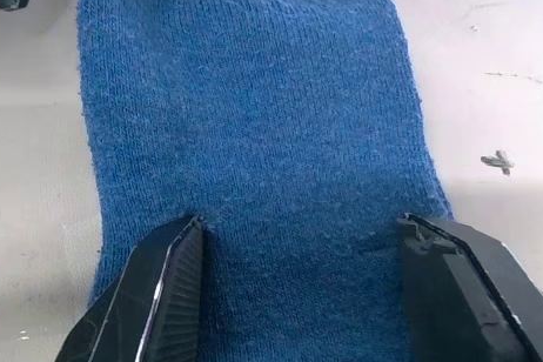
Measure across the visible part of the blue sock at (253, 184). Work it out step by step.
Actual span ≈ 7.4 cm
Edges: (100, 194), (434, 174)
Span in the image = sqrt((434 - 100)^2 + (194 - 174)^2) = 335 px
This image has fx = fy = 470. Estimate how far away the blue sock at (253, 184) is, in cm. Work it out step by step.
Distance = focal length * actual span / span in the image = 470 * 7.4 / 335 = 10.4 cm
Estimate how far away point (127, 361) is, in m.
0.060
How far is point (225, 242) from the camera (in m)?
0.097
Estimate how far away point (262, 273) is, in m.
0.096
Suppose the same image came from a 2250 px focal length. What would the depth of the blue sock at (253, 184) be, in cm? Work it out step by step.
Distance = focal length * actual span / span in the image = 2250 * 7.4 / 335 = 49.7 cm
